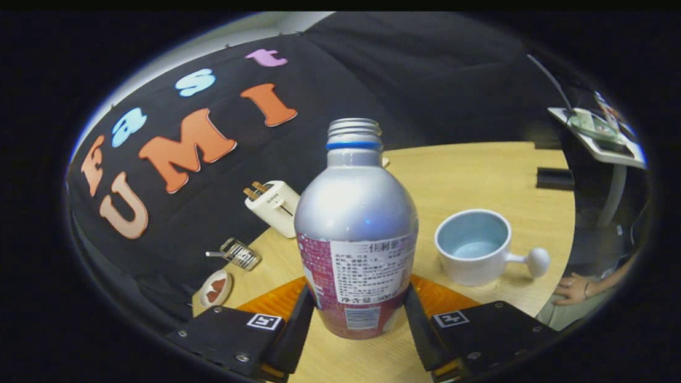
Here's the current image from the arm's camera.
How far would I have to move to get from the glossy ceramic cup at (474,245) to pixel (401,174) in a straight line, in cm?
They're about 30.2 centimetres apart.
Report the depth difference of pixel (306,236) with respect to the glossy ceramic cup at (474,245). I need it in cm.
Just about -10.0 centimetres.
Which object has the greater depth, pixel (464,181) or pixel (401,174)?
Pixel (401,174) is further away.
